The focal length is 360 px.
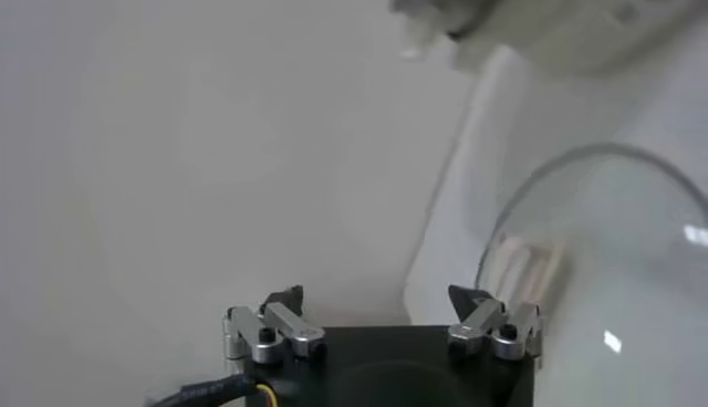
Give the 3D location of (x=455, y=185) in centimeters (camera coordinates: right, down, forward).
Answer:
(17.4, -3.9, 64.9)

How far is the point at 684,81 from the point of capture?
277 mm

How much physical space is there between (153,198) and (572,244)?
2.228 feet

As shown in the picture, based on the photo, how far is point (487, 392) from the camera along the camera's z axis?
0.132 metres

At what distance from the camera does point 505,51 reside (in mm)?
602

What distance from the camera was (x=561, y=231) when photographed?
0.356 metres

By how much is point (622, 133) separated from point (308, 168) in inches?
19.45

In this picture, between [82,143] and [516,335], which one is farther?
[82,143]

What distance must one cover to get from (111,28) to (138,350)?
61.7 centimetres

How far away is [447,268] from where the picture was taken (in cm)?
58.5

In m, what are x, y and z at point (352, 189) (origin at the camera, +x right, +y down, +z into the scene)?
(-0.010, -0.033, 0.704)

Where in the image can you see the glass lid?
[620,254]

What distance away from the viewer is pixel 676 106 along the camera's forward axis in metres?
0.278

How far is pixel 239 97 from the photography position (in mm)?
649

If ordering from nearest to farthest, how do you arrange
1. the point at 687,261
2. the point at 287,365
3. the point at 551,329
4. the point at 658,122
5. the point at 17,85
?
the point at 287,365 → the point at 687,261 → the point at 658,122 → the point at 551,329 → the point at 17,85

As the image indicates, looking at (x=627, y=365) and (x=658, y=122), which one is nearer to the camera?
(x=627, y=365)

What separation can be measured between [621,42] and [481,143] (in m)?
0.293

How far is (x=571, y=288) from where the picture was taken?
12.74 inches
